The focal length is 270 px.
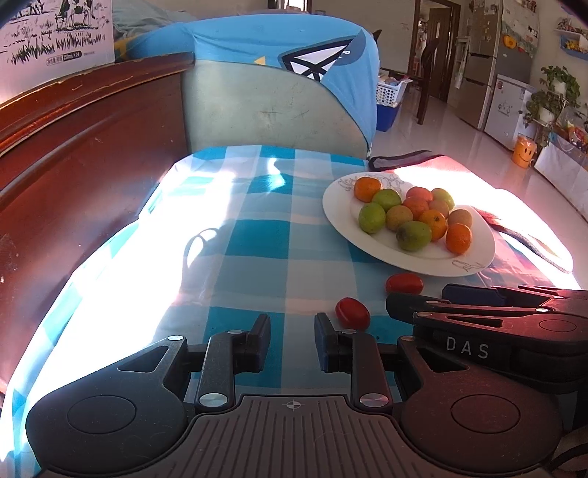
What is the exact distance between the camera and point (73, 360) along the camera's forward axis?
146 millimetres

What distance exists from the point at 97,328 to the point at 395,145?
1.676m

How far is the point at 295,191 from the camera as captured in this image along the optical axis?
33.4 cm

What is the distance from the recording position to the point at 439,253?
0.244m

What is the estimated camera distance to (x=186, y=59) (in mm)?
309

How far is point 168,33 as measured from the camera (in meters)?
0.304

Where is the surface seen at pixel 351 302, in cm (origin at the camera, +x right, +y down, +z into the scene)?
(4.0, 3.4, 19.0)

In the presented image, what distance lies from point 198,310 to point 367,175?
276mm

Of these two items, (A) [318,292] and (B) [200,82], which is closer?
(A) [318,292]

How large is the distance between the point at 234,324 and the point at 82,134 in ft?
0.699

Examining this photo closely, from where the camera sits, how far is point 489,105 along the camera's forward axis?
2.093 metres

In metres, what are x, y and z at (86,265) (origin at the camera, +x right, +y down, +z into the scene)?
(-0.192, 0.010, 0.199)

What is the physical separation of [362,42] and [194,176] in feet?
1.069

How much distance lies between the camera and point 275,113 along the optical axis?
398 millimetres

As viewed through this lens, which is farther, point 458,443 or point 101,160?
point 101,160

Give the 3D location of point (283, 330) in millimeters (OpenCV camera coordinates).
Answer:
(-8, 53, 186)

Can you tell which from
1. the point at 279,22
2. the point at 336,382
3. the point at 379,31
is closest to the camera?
the point at 336,382

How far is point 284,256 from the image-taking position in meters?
0.241

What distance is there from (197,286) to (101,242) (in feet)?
0.414

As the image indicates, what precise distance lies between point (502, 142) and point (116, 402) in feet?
10.209

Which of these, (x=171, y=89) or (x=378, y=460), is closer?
(x=378, y=460)

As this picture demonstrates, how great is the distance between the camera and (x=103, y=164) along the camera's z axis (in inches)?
8.46

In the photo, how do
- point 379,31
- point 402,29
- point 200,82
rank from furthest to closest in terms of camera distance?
1. point 402,29
2. point 379,31
3. point 200,82
